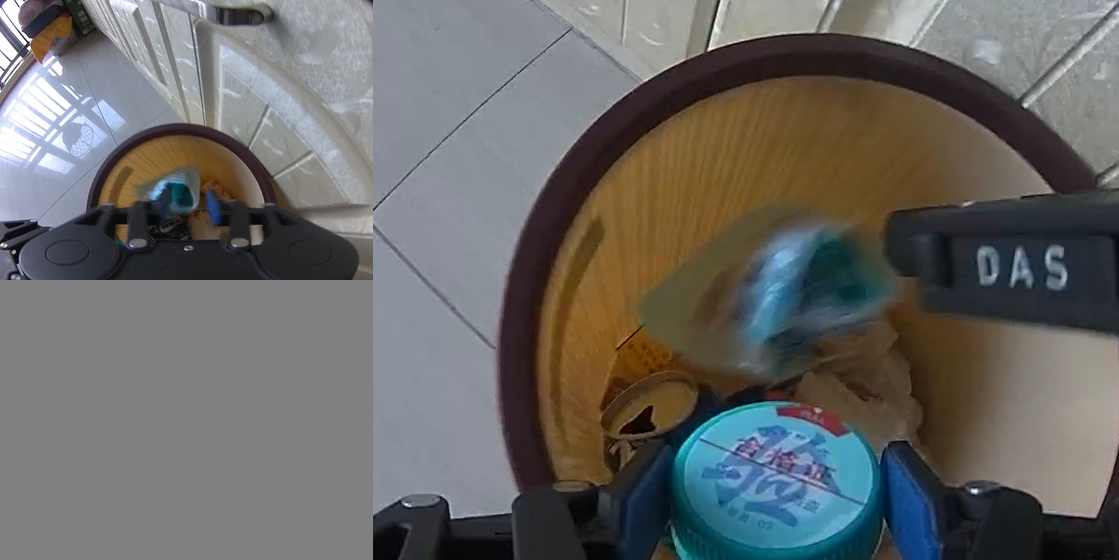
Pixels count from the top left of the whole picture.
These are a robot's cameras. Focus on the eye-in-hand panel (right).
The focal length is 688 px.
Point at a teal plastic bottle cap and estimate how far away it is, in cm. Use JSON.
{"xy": [777, 499], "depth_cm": 13.2}
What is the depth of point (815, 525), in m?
0.13
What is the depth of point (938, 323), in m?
0.39
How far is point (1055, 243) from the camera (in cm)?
9.3
